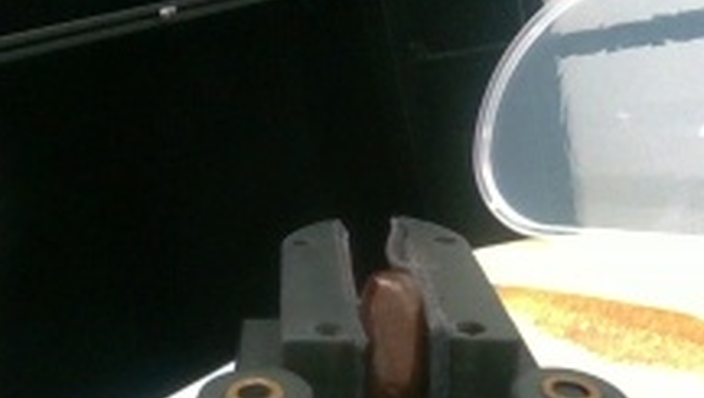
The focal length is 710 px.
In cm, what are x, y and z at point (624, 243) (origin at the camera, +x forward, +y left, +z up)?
(33.5, -12.5, -2.1)

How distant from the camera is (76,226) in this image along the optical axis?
48.60 inches

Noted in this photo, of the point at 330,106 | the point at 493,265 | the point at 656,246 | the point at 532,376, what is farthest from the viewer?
the point at 330,106

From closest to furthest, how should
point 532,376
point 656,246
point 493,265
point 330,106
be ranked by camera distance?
1. point 532,376
2. point 656,246
3. point 493,265
4. point 330,106

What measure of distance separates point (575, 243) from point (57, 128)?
1.07m

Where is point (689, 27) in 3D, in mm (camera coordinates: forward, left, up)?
(318, -144, 73)

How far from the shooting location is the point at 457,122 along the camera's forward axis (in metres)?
1.67

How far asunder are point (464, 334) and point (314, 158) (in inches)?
59.29

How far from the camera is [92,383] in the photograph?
1270 mm

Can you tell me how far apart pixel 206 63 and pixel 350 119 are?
15.26 inches

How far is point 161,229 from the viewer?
1345 mm

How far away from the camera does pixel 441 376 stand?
0.08 metres

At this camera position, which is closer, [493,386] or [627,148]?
[493,386]

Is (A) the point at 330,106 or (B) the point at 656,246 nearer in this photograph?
(B) the point at 656,246

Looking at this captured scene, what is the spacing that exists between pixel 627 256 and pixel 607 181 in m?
0.04

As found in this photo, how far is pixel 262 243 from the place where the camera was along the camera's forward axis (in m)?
1.50

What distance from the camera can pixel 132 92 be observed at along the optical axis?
129.6 centimetres

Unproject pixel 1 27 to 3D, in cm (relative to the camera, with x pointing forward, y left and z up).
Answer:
(114.3, 57.7, 28.1)

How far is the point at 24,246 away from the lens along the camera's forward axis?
117.7 cm

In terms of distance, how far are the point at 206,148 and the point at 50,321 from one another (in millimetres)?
443

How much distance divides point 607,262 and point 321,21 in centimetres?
133.3

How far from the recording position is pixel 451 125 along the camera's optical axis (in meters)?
1.68

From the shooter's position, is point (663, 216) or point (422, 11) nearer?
point (663, 216)
